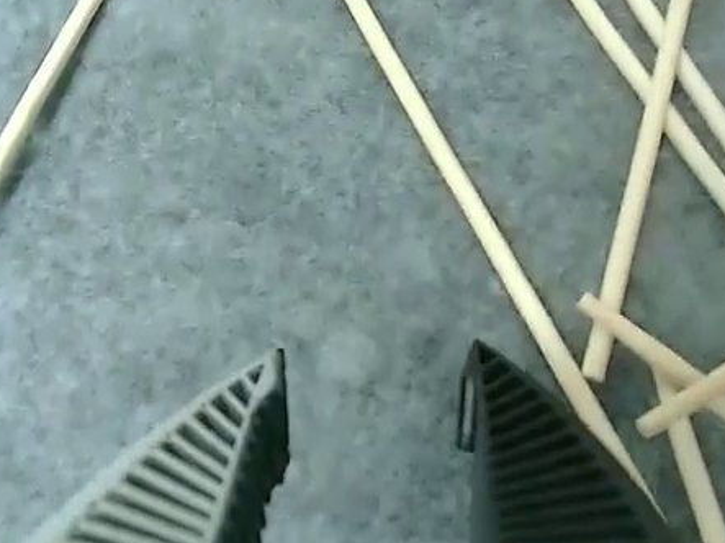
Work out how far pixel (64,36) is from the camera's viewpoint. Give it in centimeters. 21.8 cm.
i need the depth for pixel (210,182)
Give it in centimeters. 20.3 cm.
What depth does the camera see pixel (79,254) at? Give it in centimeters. 20.1 cm.
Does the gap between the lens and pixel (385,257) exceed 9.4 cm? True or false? True.
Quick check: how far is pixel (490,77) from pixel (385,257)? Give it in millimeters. 61 mm.
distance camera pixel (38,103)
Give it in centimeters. 21.4 cm.
